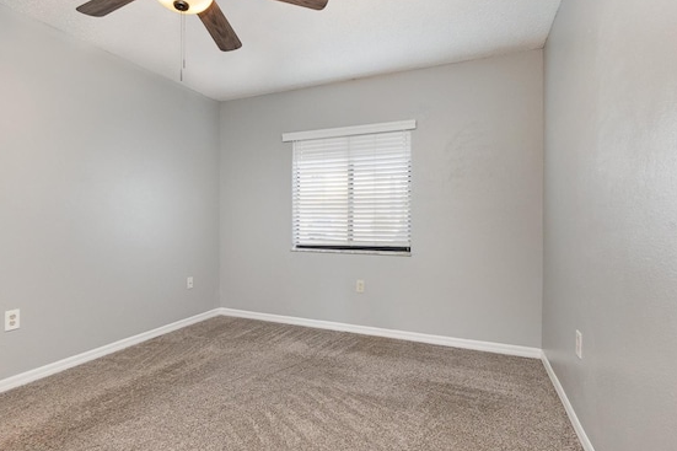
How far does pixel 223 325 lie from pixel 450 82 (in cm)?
305

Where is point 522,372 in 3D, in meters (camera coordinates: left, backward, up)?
(-1.26, -2.59, -1.01)

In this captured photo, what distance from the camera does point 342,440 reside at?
5.74 feet

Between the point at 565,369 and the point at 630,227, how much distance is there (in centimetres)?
118

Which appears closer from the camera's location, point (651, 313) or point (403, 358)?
point (651, 313)

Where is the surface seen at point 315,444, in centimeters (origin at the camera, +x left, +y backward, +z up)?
(11, -171, -102)

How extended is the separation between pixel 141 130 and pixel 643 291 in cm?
339

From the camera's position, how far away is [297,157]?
370cm

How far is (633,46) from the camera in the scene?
1265 mm

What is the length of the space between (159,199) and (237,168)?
3.09 ft

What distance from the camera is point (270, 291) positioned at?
3809 millimetres

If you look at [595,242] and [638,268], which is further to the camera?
[595,242]

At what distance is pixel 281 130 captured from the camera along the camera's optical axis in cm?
375

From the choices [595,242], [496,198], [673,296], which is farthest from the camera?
[496,198]

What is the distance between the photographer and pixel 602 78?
1540 millimetres

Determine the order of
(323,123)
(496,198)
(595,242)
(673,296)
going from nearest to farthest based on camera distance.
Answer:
(673,296)
(595,242)
(496,198)
(323,123)

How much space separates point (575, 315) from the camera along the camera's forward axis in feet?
6.29

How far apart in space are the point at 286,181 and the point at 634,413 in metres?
3.09

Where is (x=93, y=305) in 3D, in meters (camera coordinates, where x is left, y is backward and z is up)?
(1.86, -2.71, -0.61)

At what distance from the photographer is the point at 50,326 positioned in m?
2.42

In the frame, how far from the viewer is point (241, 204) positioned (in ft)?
12.9

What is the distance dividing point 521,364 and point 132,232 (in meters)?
3.21

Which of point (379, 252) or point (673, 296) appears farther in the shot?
point (379, 252)
